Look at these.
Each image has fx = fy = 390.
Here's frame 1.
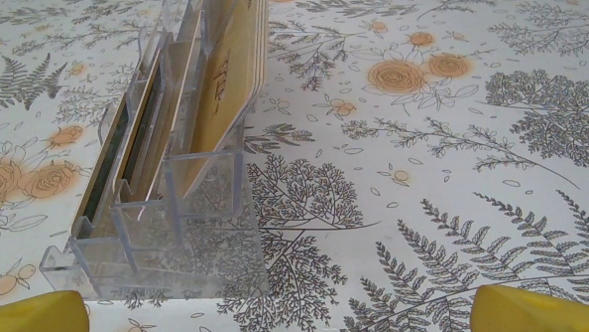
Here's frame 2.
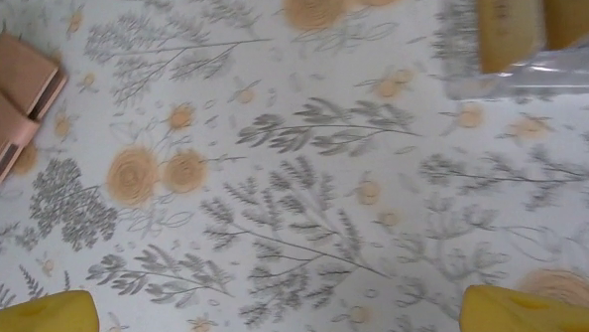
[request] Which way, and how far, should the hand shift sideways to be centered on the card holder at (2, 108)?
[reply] That's 20.5 cm left.
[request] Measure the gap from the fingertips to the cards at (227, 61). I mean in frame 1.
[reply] Around 8.6 cm, I'd say.
